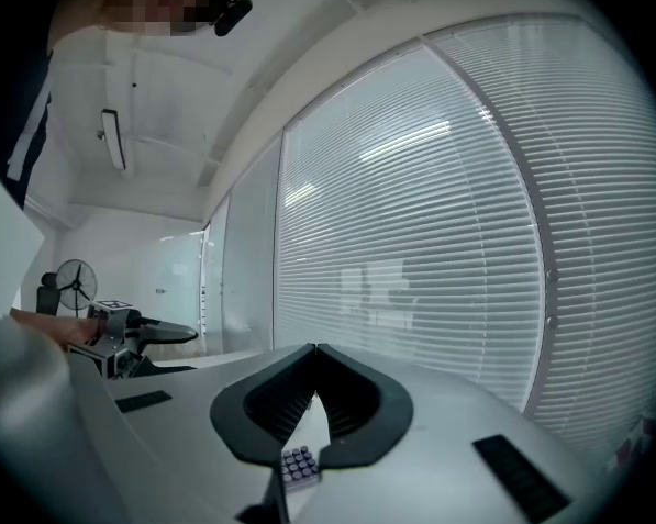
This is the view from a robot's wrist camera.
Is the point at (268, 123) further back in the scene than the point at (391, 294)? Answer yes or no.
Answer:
Yes.
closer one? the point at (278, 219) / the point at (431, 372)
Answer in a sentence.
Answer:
The point at (431, 372) is the nearer one.
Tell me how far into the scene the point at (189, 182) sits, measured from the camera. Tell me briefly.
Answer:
Somewhere near 95.2in.
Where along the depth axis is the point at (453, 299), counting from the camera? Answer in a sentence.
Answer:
I'd estimate 14.0in.
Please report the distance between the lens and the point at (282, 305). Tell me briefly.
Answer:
Around 31.3in.
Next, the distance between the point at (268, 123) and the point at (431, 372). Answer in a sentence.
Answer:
It's about 76.1in.
